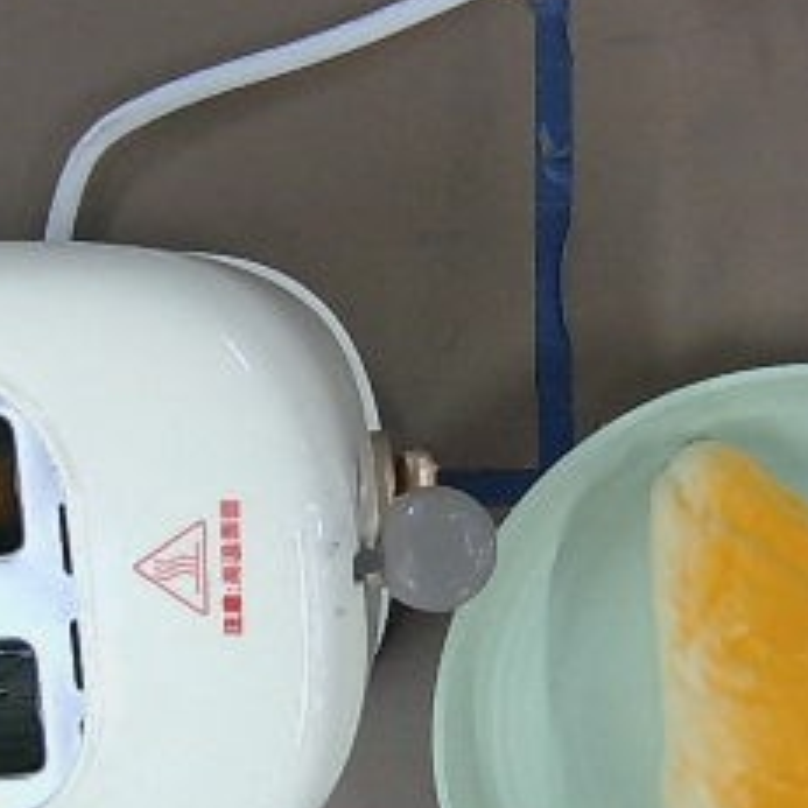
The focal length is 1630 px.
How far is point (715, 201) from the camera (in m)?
0.433
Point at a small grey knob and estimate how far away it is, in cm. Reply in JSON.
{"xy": [435, 543], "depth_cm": 30.9}
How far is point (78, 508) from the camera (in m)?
0.290
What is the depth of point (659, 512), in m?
0.421
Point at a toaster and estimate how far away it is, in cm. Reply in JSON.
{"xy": [78, 711], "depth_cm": 29.8}
